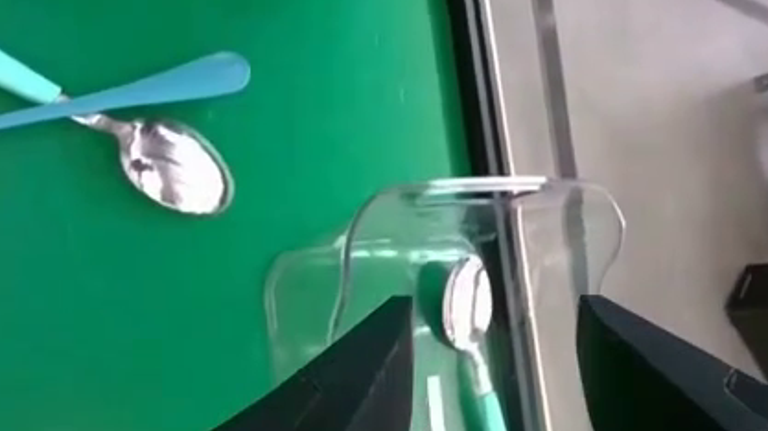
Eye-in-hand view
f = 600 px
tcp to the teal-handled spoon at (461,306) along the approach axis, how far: Roughly 22 cm.
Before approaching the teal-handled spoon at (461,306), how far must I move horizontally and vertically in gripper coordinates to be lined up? Left: 1 cm, then down: 12 cm.
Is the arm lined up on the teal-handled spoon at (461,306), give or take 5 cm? Nope.
